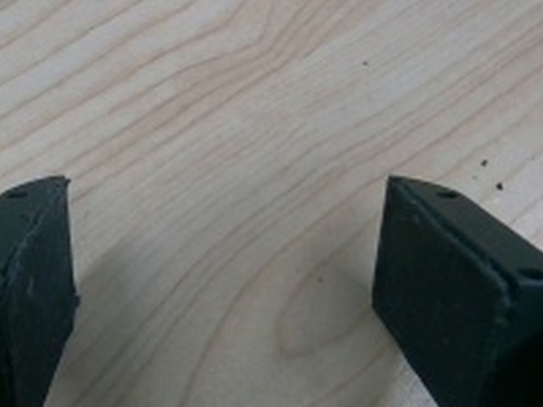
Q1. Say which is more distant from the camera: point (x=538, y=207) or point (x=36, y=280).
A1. point (x=538, y=207)

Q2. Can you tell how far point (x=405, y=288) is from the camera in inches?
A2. 3.5 in

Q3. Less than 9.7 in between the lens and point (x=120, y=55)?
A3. yes

